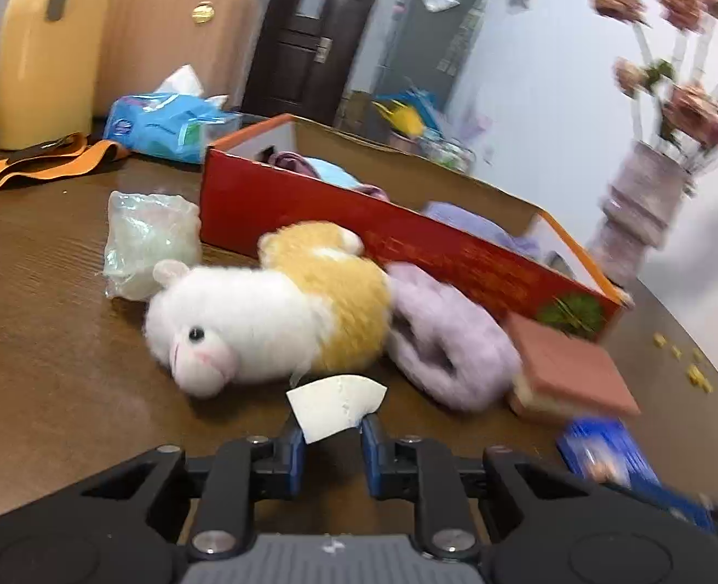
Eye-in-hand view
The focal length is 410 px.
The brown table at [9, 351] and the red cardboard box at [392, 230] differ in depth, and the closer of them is the brown table.
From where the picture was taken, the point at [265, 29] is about 3875 millimeters away.
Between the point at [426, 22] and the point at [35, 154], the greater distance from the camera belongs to the point at [426, 22].
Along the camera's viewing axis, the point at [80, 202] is 277 millimeters out.
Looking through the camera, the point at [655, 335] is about 477 millimeters away.
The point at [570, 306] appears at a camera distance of 275 millimeters.
